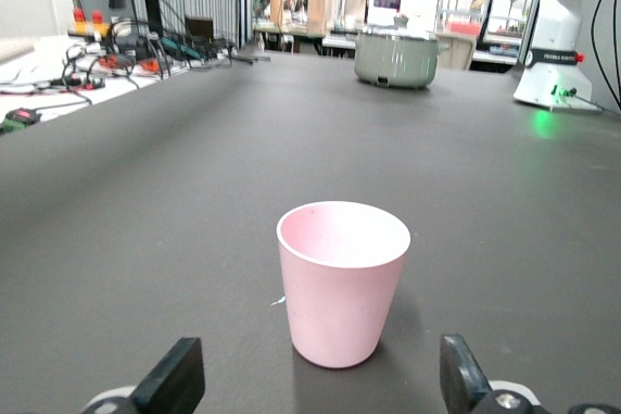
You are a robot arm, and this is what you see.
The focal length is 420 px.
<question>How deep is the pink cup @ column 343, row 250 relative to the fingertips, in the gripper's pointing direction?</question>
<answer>4.7 in</answer>
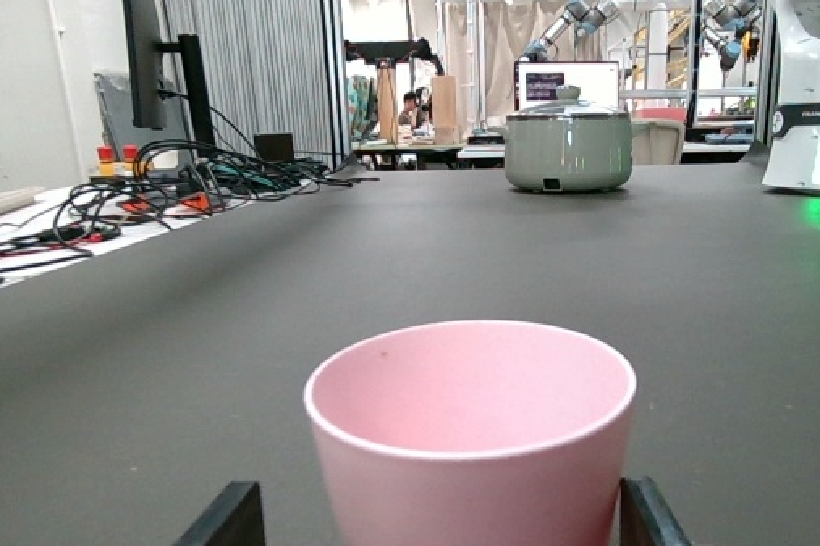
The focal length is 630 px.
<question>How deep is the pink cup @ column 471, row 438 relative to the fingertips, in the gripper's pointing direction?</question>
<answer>0.5 in</answer>
